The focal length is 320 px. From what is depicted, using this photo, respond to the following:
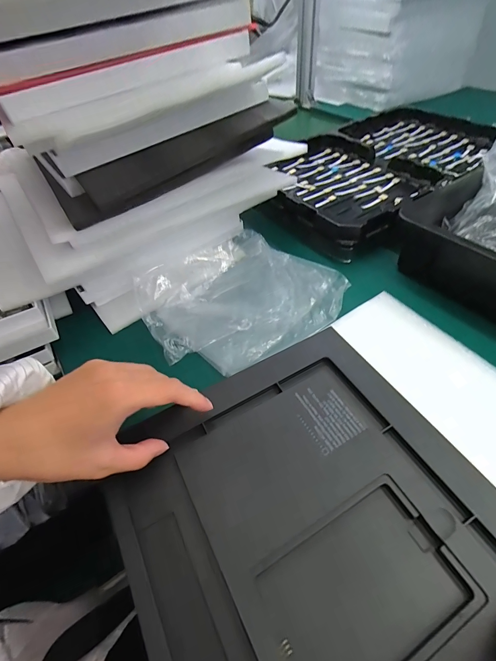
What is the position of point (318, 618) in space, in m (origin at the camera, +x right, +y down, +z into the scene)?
(0.043, 0.176, 0.194)

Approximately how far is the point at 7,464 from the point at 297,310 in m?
0.306

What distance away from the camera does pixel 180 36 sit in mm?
291

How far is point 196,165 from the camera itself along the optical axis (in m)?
0.327

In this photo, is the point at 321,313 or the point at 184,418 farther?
the point at 321,313

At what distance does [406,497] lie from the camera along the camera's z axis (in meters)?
0.227

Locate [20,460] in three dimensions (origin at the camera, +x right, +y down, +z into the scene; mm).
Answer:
(-133, 76, 187)

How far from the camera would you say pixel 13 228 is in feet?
1.577

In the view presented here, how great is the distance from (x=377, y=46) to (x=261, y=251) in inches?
28.29

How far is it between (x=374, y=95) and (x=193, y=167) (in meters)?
0.781

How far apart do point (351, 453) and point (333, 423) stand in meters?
0.027

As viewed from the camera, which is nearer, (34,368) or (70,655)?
(34,368)

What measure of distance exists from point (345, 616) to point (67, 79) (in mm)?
442

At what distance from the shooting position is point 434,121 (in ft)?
2.191

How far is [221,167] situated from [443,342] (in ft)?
1.020

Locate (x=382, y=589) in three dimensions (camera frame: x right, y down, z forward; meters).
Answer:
(0.085, 0.164, 0.202)

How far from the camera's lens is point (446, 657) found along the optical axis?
17.8 cm

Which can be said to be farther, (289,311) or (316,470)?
(289,311)

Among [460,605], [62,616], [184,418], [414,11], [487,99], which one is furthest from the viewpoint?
[487,99]

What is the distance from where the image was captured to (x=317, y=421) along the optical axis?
0.266 metres

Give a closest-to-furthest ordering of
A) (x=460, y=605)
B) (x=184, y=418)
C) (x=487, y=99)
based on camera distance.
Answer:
(x=460, y=605) < (x=184, y=418) < (x=487, y=99)

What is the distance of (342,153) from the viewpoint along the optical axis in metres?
0.623

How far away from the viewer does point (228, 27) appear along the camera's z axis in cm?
31.3
